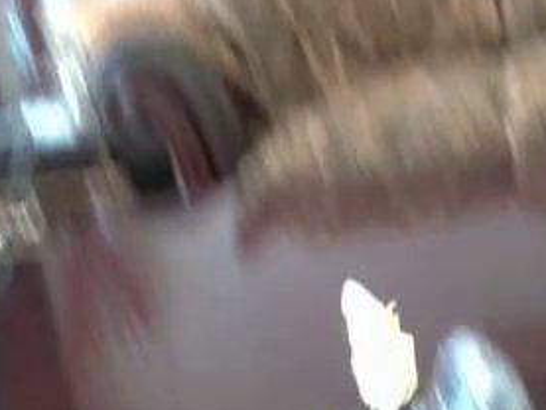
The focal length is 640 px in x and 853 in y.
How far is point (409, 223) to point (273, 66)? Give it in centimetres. Around 79.0 cm, point to point.
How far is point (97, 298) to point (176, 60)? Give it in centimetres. Around 71.8 cm, point to point.
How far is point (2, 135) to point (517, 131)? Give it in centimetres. Around 125.5 cm, point to point.
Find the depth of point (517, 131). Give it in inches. About 44.1 in from the camera.
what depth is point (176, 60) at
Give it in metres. About 1.340 m.
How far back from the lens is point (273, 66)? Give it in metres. That's 1.398 m.
